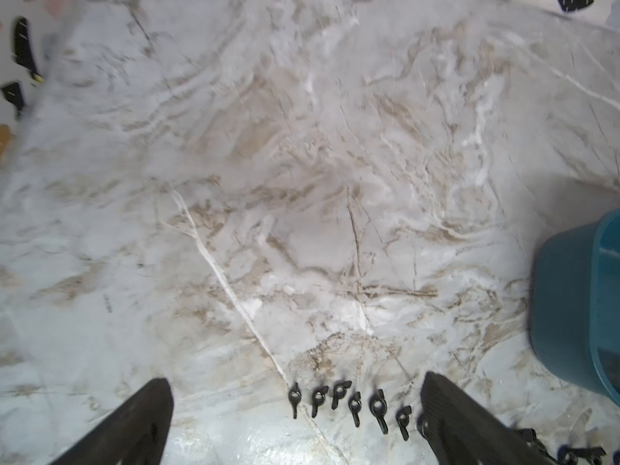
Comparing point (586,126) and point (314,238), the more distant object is point (586,126).
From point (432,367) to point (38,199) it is 15.9 in.
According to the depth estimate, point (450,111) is 12.4 in from the camera.
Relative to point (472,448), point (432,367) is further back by 7.2 in.
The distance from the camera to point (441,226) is 11.2 in.
